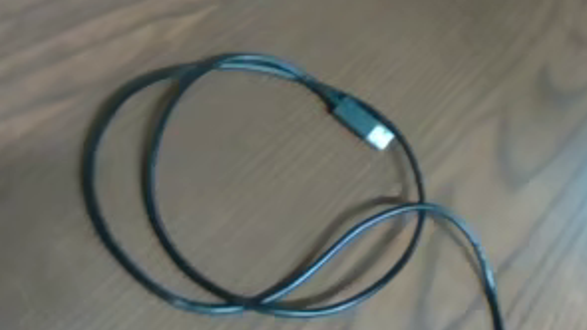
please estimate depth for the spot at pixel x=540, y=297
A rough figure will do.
In this image, the depth of the spot at pixel x=540, y=297 is roughly 404 mm.
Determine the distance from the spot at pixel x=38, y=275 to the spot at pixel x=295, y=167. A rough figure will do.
Taking depth into account, the spot at pixel x=38, y=275 and the spot at pixel x=295, y=167 are 141 mm apart.
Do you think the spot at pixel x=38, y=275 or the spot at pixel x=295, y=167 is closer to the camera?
Measured from the camera, the closer of the spot at pixel x=38, y=275 and the spot at pixel x=295, y=167 is the spot at pixel x=38, y=275.
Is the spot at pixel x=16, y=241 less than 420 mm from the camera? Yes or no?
yes
